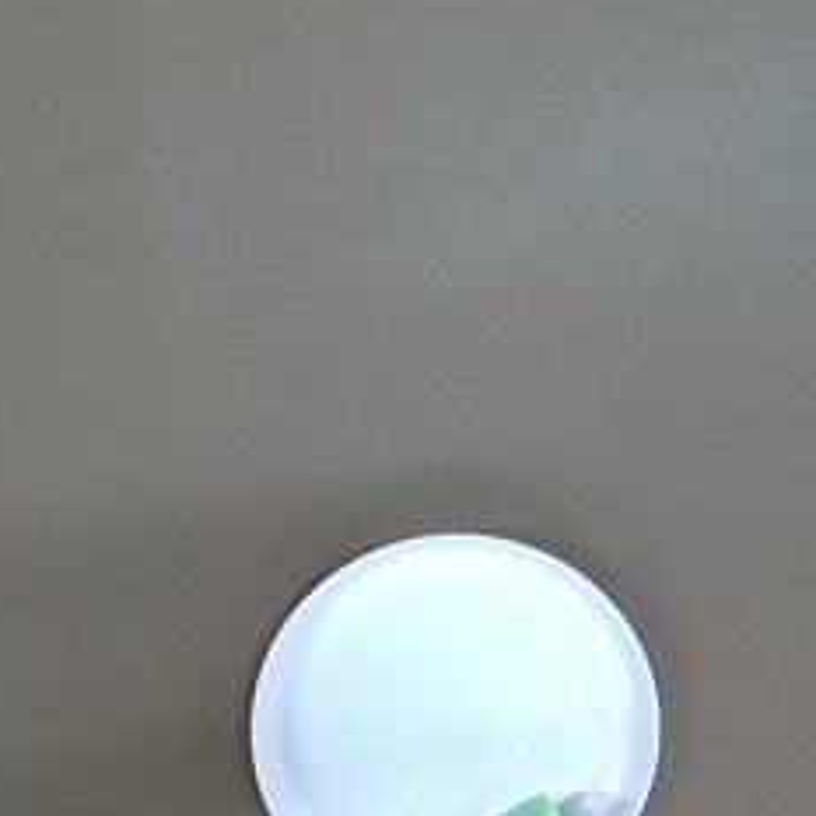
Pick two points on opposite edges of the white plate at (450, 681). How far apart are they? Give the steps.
True size: about 18.3 cm
Edges: (253, 731), (656, 731)
Size in pixels = 656 - 253 = 403 px
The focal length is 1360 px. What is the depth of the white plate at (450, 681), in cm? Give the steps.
Depth = focal length * true size / size in pixels = 1360 * 18.3 / 403 = 61.8 cm
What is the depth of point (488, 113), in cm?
57.6
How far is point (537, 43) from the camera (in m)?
0.57
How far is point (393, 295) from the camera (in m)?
0.59
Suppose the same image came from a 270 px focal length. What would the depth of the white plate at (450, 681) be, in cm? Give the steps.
Depth = focal length * true size / size in pixels = 270 * 18.3 / 403 = 12.3 cm
